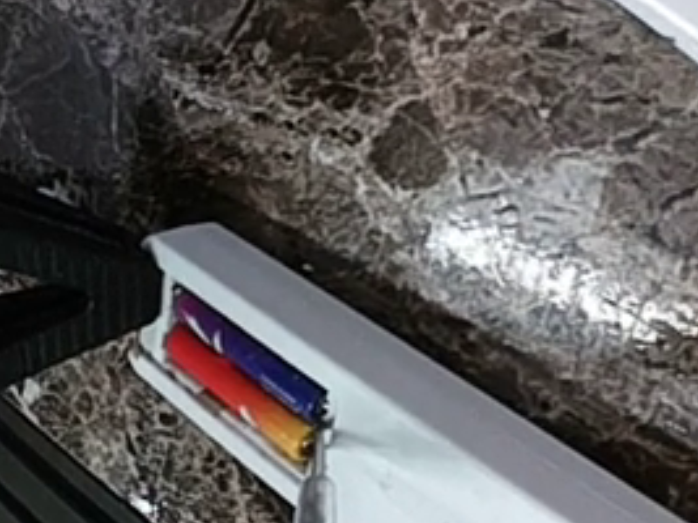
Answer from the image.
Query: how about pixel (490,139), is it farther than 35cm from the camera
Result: Nope.
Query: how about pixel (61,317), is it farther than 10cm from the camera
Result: Yep.
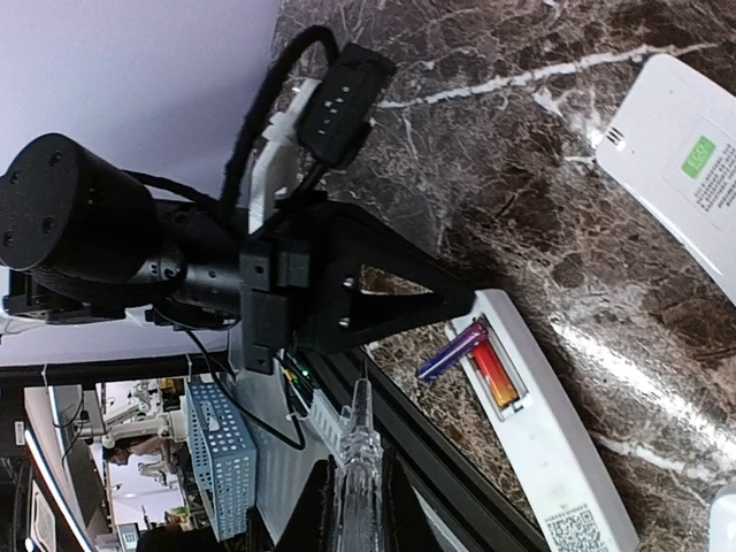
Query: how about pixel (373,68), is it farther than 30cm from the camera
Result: Nope.
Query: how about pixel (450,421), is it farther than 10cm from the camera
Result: Yep.
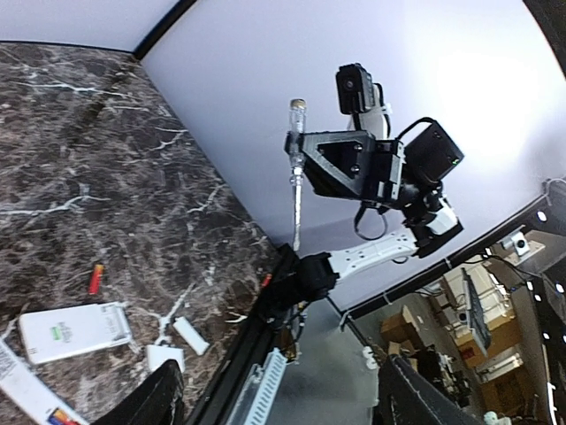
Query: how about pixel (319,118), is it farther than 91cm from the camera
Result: Nope.
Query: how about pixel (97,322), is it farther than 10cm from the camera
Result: Yep.
